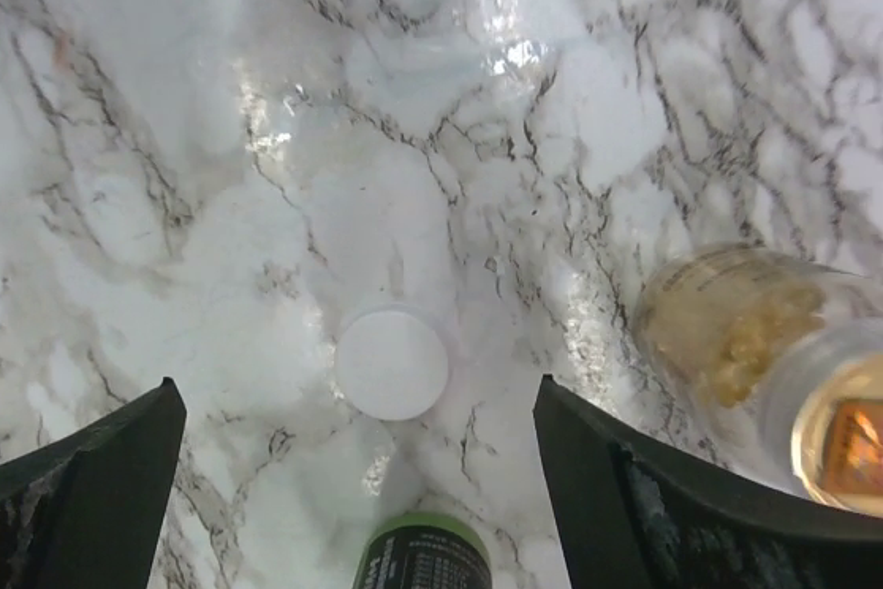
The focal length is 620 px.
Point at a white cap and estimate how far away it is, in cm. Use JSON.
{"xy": [390, 355], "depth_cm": 20.7}
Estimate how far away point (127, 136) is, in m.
0.212
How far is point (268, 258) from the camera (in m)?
0.215
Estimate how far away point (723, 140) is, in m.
0.186
